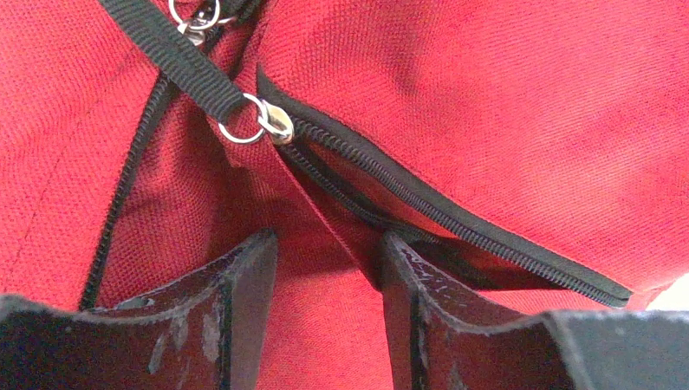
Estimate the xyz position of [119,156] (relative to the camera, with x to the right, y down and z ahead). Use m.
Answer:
(-0.055, -0.009, 0.090)

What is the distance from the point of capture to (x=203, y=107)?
9.2 cm

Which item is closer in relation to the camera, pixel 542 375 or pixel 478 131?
pixel 542 375

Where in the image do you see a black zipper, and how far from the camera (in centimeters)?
[461, 221], 12.0 centimeters

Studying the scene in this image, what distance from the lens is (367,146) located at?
109 millimetres

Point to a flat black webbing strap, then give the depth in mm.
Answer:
(174, 56), 89 mm

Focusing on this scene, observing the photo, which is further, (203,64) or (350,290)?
(350,290)

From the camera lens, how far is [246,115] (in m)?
0.097

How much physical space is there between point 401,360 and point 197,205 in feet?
0.226

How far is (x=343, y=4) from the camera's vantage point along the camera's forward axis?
0.097 meters

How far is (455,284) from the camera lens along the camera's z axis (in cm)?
9.1

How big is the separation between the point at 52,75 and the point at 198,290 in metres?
0.066

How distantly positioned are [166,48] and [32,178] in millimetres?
45

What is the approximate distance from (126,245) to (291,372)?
8.7 centimetres

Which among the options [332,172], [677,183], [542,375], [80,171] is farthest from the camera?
[677,183]

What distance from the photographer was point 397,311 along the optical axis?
0.330ft

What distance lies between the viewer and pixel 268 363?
0.144 metres

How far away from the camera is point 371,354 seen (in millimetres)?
162

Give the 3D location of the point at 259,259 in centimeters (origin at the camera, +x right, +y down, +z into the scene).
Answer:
(-2.6, 2.0, 11.6)
